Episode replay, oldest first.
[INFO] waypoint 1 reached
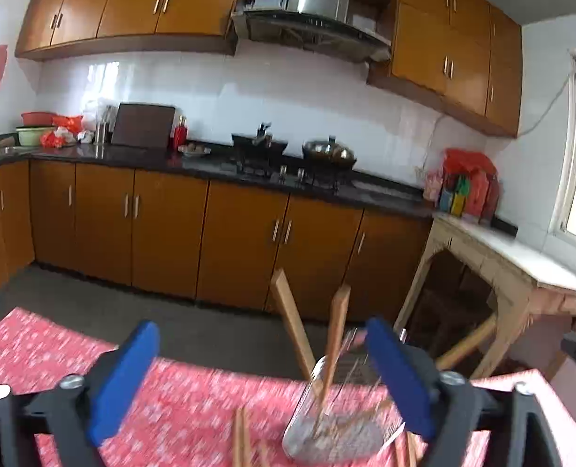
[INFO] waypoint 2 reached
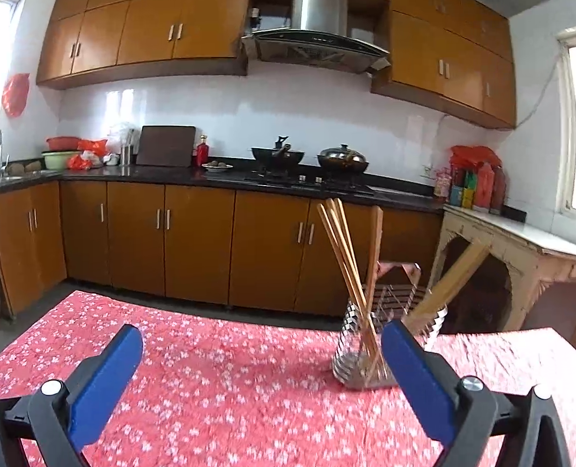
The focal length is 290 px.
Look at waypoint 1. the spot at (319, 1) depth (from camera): 124 centimeters
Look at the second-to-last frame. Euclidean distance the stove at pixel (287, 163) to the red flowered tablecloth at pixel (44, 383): 157 centimeters
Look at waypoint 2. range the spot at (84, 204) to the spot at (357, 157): 165 centimeters
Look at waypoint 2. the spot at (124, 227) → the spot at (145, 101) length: 103 centimeters
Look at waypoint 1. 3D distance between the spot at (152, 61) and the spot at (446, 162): 219 centimeters
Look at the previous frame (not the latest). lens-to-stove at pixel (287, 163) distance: 166 centimeters
